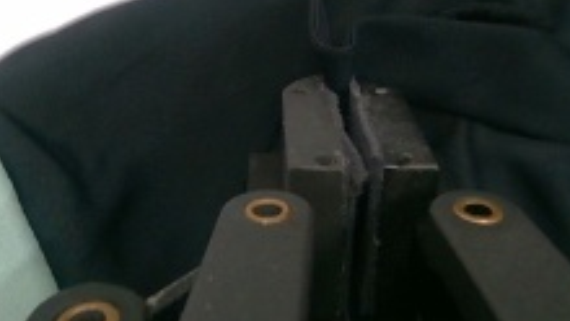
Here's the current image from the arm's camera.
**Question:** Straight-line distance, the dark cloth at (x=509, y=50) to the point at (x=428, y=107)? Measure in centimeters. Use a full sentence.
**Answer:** The point at (x=428, y=107) lies at a distance from the dark cloth at (x=509, y=50) of about 3.1 cm.

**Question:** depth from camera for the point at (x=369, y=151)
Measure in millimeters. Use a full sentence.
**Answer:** Seen from the camera, the point at (x=369, y=151) lies at a depth of 86 mm.

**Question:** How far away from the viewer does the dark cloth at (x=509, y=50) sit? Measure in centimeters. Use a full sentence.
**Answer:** The distance between the lens and the dark cloth at (x=509, y=50) is 15.7 cm.

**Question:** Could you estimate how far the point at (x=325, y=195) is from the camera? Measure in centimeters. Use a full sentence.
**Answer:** The point at (x=325, y=195) lies at roughly 8.2 cm from the camera.

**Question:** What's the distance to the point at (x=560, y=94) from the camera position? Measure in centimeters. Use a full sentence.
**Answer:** Relative to the camera, the point at (x=560, y=94) sits at a depth of 16.2 cm.

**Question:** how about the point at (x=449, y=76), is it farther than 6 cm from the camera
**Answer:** yep

